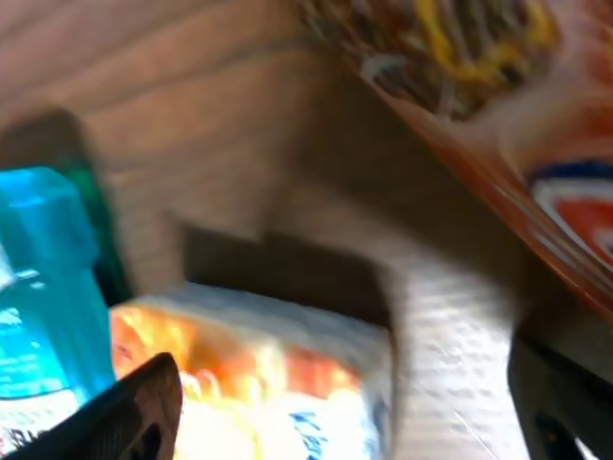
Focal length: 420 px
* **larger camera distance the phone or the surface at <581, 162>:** not visible
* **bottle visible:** yes
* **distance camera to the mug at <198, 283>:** can't see any mug
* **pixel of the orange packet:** <261, 370>
